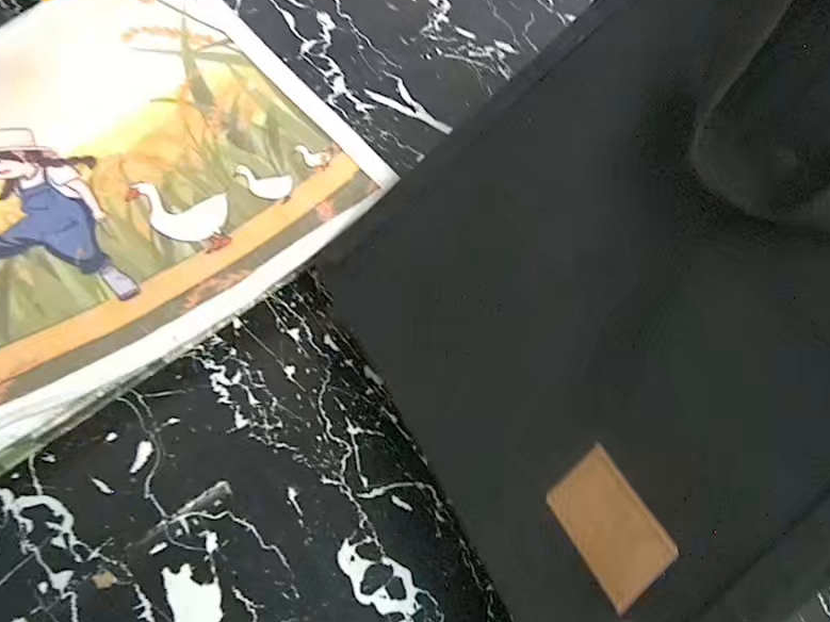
- In this image, is the tan label narrower than 2 cm?
(A) No
(B) Yes
- (A)
- Estimate the real-world distance between the fabric located at (601,280) and the tan label located at (615,533).
(A) 9.4 cm
(B) 19.4 cm
(C) 4.6 cm
- (A)
- What's the depth of the tan label in this frame?
(A) 39.0 cm
(B) 26.7 cm
- (B)
